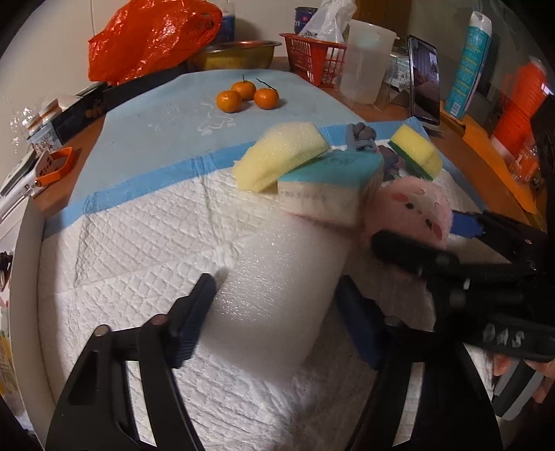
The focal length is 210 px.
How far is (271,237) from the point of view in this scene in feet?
0.387

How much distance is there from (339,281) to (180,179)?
0.505 ft

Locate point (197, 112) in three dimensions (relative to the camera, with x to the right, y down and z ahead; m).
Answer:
(-0.109, -0.162, 0.258)

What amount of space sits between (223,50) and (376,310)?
16.50 inches

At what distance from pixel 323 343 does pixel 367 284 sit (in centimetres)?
4.8

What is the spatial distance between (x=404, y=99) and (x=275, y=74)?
0.261 meters

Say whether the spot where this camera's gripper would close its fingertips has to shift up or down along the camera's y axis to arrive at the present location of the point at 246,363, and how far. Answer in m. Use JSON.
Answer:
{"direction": "down", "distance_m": 0.027}

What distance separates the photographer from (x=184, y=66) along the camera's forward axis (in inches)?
11.30

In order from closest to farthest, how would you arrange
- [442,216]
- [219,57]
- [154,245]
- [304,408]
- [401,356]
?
[401,356] → [304,408] → [442,216] → [154,245] → [219,57]

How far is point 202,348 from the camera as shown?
0.328ft

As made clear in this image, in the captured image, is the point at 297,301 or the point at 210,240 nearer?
the point at 297,301

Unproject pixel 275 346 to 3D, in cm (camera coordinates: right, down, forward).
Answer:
(0.0, 5.2, 8.4)

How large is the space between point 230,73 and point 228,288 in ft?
1.266

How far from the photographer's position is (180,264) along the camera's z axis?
0.423ft

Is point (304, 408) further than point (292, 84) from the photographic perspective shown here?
No

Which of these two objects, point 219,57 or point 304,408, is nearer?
point 304,408

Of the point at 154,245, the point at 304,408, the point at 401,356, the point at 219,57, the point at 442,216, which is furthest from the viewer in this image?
the point at 219,57

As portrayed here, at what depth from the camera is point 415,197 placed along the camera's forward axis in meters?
0.111

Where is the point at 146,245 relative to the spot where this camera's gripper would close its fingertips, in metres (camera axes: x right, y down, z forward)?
(-0.093, -0.021, 0.005)

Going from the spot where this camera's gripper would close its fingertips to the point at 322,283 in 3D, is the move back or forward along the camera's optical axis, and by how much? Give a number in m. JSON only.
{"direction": "back", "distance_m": 0.029}

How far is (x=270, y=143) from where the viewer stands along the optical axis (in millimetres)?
116

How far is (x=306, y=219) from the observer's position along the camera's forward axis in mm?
123

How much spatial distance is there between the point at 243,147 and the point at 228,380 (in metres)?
0.197

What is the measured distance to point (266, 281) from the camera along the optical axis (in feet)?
0.333

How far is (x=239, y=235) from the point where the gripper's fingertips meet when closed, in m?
0.039

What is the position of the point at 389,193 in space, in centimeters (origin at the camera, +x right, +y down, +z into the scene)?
(7.2, -2.1, 11.9)

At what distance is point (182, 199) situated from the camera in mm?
162
